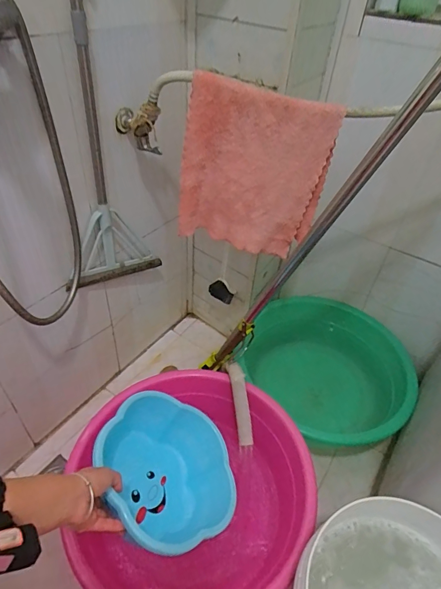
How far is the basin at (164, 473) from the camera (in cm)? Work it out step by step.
Opposite edges: (161, 391), (161, 555)
Physical span ≈ 29.6 cm
Span in the image = 555 − 391 = 164 px
Focal length ≈ 380 px
Depth = focal length × physical span / span in the image = 380 × 29.6 / 164 = 68.6 cm
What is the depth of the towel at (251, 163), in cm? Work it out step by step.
Opposite edges: (271, 90), (231, 245)
Physical span ≈ 30.7 cm
Span in the image = √((271 − 231)² + (245 − 90)²) = 160 px
Depth = focal length × physical span / span in the image = 380 × 30.7 / 160 = 72.9 cm
